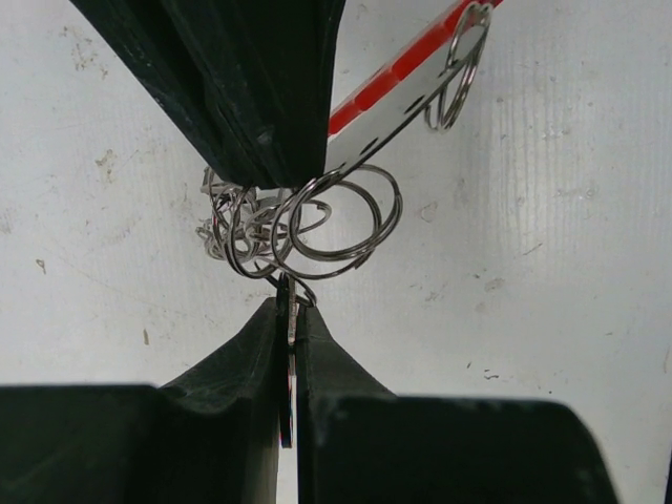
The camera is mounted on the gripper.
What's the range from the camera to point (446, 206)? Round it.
27 cm
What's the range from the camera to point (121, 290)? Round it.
31 cm
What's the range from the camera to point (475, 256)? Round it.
27 cm
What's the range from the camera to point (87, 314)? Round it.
32 cm
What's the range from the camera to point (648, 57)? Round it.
24 cm
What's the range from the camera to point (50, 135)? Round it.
29 cm
